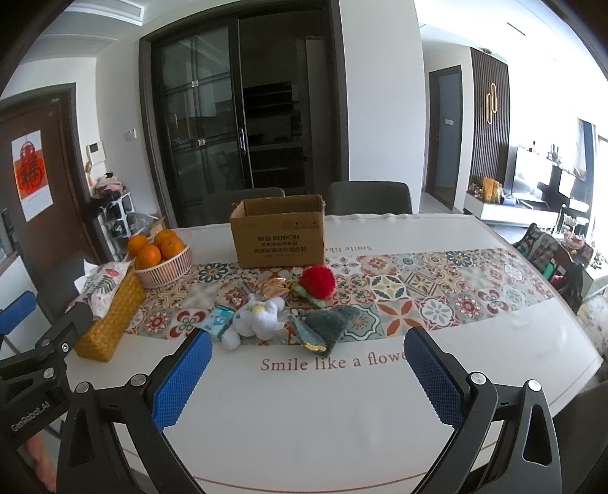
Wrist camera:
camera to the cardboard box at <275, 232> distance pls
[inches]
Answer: 22.1 inches
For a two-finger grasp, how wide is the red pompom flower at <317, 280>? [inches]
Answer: 2.9 inches
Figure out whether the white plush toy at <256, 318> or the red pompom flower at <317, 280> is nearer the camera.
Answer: the white plush toy
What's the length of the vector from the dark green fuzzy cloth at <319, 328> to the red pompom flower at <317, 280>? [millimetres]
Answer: 107 millimetres
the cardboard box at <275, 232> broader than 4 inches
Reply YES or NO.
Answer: YES
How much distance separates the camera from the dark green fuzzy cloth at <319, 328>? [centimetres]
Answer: 40.6 centimetres
